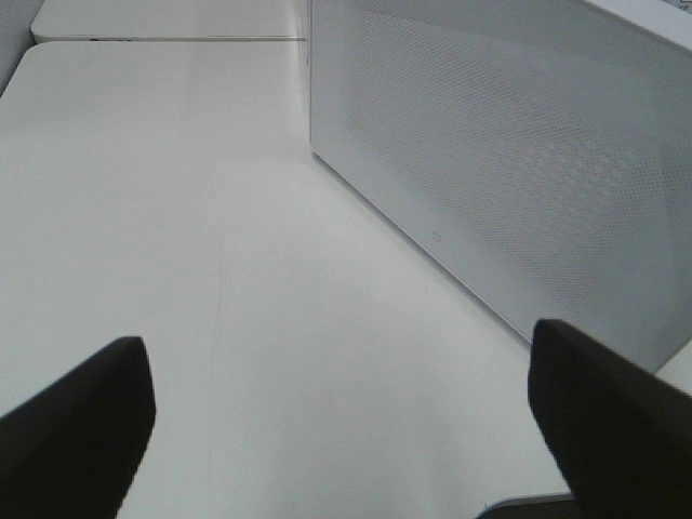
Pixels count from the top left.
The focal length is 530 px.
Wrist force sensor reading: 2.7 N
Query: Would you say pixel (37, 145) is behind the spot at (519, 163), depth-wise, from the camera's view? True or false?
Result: true
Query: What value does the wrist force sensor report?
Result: The wrist force sensor reports 2.7 N.
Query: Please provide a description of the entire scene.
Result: A smooth, whitish surface with faint vertical marks fills most of the view, and a thin dark seam crosses it near the top. A grey panel with a fine dotted texture stands at the upper right, its lower edge running diagonally. Two black gripper fingers extend inward from the lower left and lower right, and part of a dark object with a light rim is visible at the bottom edge.
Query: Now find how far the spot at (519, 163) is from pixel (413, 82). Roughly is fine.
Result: 10 cm
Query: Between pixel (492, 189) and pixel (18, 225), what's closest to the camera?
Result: pixel (492, 189)
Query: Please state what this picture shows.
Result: The picture shows a mostly bare, pale surface with a grey, finely textured panel at the upper right and two dark gripper fingers at the lower edges.
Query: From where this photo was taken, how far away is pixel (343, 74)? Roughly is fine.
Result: 44 cm
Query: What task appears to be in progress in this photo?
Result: No particular task is evident, as nothing is being held or manipulated in view.
